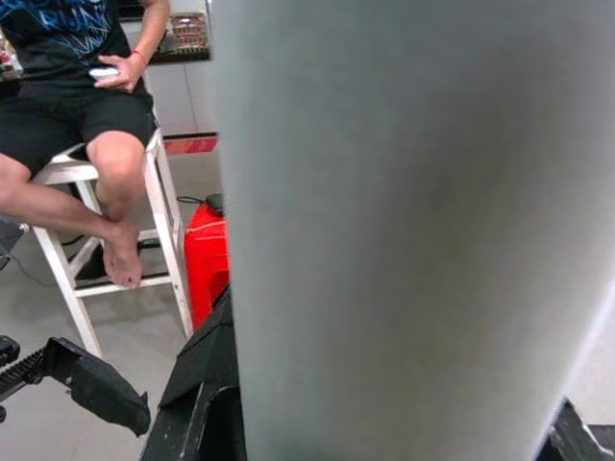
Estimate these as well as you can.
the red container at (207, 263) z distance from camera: 105.2 cm
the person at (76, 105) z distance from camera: 97.3 cm
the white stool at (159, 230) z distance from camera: 109.6 cm
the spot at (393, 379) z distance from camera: 5.2 cm
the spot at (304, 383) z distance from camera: 5.6 cm
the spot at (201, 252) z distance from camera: 103.1 cm
